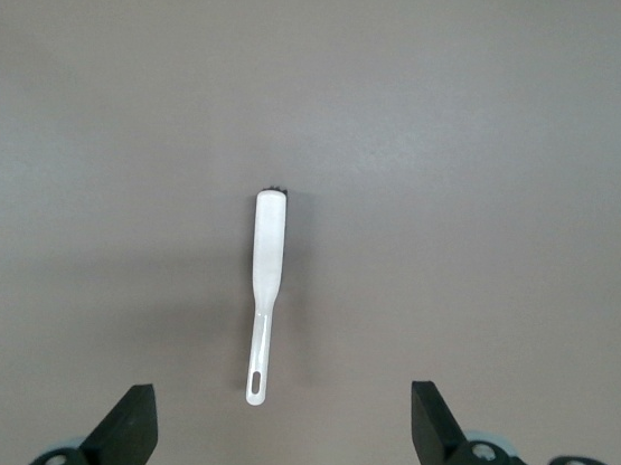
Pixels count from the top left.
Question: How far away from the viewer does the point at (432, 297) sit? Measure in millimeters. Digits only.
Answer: 613

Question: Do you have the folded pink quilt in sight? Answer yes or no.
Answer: no

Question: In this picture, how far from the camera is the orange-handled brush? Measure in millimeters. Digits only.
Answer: not in frame

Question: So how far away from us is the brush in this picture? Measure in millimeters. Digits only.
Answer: 568

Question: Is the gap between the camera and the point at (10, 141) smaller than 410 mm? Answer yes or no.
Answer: no

